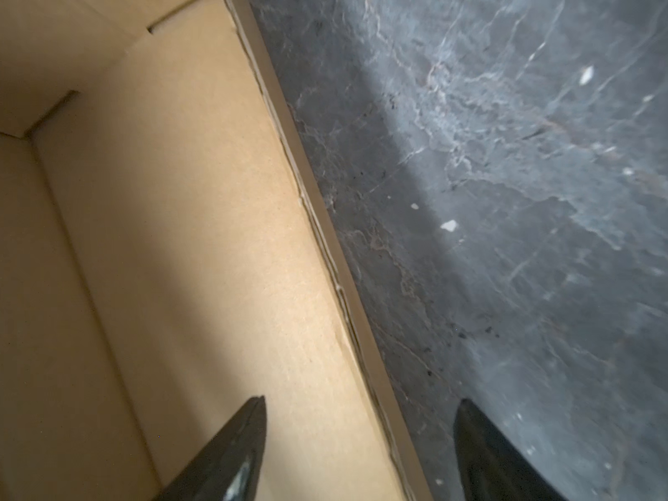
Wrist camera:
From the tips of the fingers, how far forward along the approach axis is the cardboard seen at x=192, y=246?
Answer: 7.4 centimeters
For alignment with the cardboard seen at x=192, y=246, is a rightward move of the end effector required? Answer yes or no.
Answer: No
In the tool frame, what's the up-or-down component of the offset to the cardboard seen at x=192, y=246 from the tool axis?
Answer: Up by 2.3 centimeters
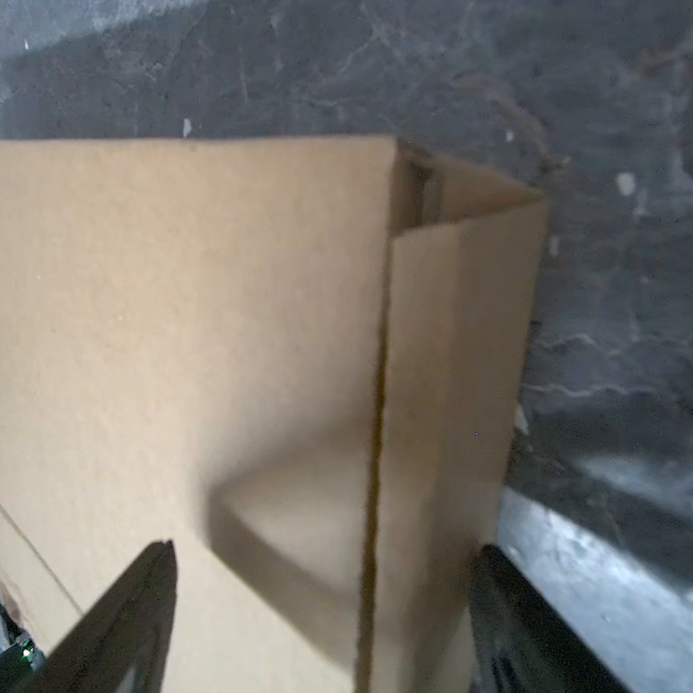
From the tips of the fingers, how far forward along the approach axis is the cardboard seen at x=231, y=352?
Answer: 1.5 centimeters
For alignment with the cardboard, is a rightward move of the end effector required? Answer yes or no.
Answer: No
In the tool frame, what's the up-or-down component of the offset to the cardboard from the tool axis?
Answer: Up by 4.0 centimeters
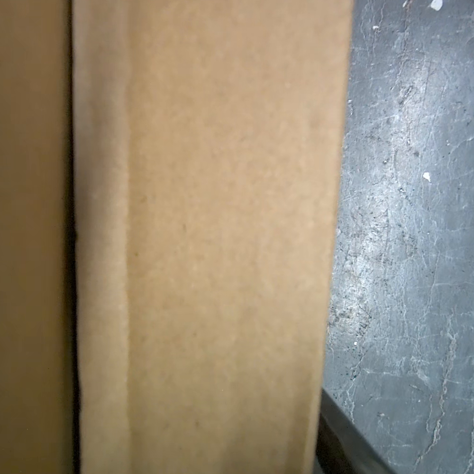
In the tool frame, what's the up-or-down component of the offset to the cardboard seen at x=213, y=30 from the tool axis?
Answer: Up by 8.9 centimeters
